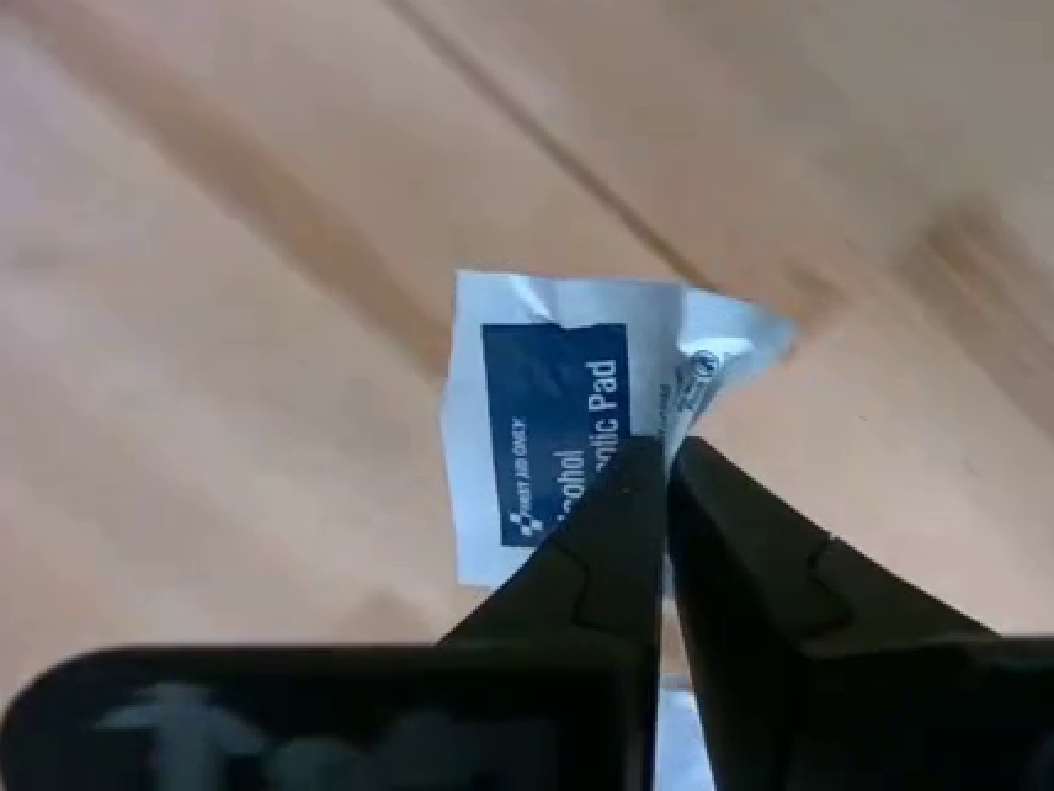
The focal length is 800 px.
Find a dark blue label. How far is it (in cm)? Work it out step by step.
Location: (555, 368)
Opposite edges: (493, 436), (628, 429)
Span in pixels = sqrt((628 - 493)^2 + (436 - 429)^2) = 135 px
True span ≈ 2.5 cm
Depth = focal length * true span / span in pixels = 800 * 2.5 / 135 = 14.8 cm
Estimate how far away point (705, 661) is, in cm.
8.4
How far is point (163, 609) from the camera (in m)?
0.17
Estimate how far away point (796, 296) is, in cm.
13.7
